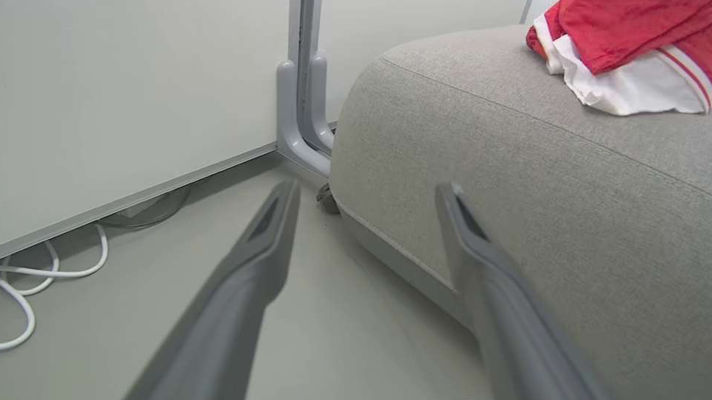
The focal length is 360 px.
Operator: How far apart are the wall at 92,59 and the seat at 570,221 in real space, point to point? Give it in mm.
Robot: The distance is about 554mm.
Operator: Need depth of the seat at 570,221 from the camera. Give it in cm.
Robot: Maybe 30.1cm.
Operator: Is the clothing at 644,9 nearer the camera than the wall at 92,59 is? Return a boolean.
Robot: True
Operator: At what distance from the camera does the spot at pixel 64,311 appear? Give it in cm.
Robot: That's 49.4cm.
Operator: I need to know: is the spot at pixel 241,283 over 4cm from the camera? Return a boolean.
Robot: True
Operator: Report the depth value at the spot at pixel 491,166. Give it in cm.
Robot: It's about 33.8cm away.
